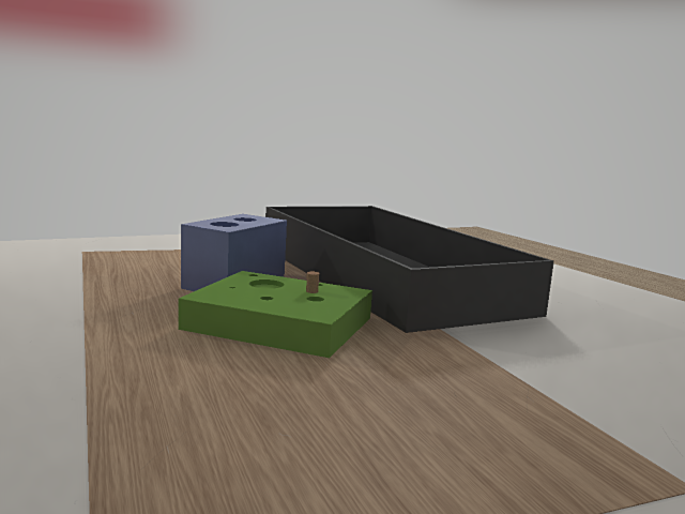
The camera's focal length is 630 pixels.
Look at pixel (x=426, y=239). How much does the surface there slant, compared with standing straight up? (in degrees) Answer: approximately 0 degrees
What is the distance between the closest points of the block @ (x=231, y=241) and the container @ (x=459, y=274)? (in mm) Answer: approximately 39 mm
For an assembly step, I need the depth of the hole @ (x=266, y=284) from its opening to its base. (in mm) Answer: approximately 5 mm
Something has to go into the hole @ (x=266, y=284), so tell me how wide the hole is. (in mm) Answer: approximately 35 mm
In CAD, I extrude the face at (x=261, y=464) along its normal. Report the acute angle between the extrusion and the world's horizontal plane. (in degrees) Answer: approximately 90 degrees
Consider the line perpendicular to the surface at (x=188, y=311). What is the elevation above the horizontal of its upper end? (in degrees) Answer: approximately 0 degrees
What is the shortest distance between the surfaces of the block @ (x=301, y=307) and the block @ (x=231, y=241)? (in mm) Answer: approximately 7 mm
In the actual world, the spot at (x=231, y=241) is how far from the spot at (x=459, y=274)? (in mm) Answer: approximately 238 mm
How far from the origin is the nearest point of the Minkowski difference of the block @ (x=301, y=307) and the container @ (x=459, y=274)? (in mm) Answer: approximately 11 mm
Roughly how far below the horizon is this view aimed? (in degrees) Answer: approximately 12 degrees
